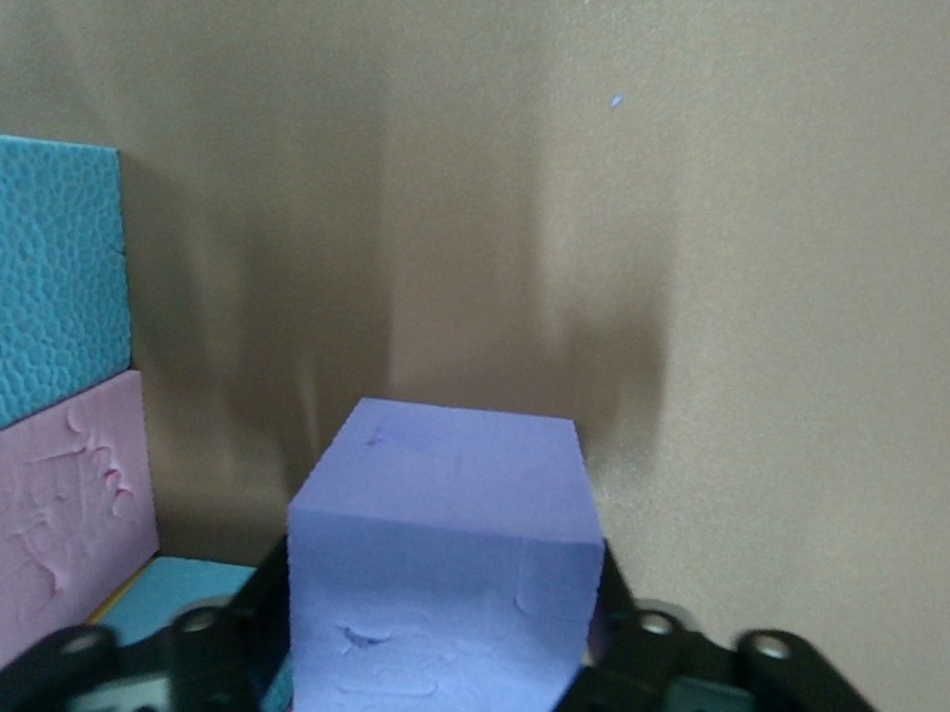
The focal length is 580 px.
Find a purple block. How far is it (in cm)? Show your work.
Location: (447, 540)
Endpoints: (290, 555), (601, 555)
Span in the image = 601 - 290 = 311 px
True span ≈ 5.8 cm
Depth = focal length × true span / span in the image = 580 × 5.8 / 311 = 10.8 cm
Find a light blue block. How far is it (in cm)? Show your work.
Location: (64, 285)
Endpoints: (65, 144), (65, 398)
Span in the image = 398 - 144 = 254 px
True span ≈ 5.9 cm
Depth = focal length × true span / span in the image = 580 × 5.9 / 254 = 13.5 cm
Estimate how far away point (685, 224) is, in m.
0.14
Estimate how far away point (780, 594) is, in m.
0.17
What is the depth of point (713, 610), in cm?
17.3
